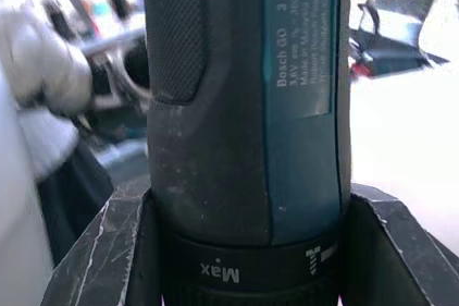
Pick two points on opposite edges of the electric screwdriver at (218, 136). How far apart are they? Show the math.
True span ≈ 3.6 cm
Opposite edges: (148, 136), (348, 136)
Span in the image = 348 - 148 = 200 px
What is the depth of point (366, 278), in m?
0.074
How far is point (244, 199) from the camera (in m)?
0.071
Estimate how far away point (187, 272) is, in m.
0.079
